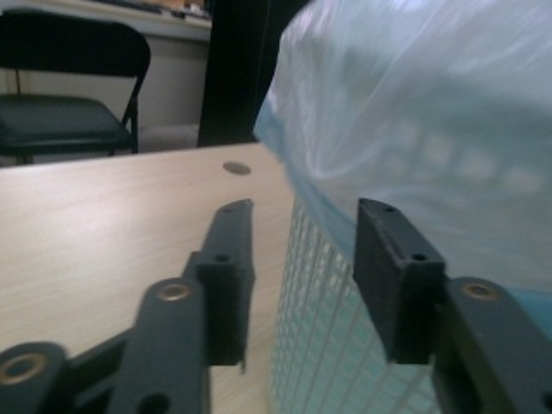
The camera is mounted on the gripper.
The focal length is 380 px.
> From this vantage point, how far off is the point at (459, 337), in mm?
63
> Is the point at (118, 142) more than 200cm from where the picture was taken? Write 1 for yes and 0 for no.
0
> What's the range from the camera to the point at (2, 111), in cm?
113.6
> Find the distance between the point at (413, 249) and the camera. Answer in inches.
3.0
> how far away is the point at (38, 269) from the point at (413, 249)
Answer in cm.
36.8
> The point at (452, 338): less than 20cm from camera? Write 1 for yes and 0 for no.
1
